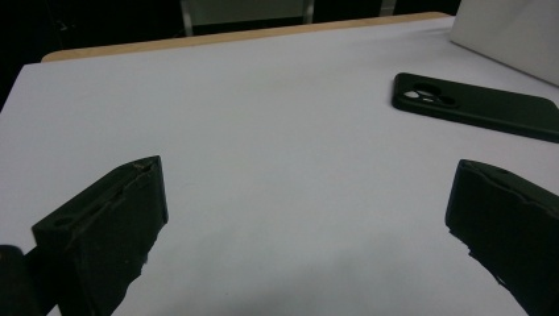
How far is the surface at <181, 266> from where the picture was taken in cm? -> Somewhere near 16.0 cm.
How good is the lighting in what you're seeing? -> It is rather dim, with dark areas beyond the table and soft shadows on its surface.
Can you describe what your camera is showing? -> I see a white table with a dark phone case lying towards the right, part of a pale object in the top right corner, and two dark gripper fingers in the foreground.
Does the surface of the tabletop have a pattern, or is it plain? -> The tabletop is plain white with no obvious pattern.
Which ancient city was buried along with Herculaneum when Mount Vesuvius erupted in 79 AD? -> Pompeii
At what distance from the camera does the black case at <477, 104> appear in cm? -> It's roughly 29.2 cm from the lens.
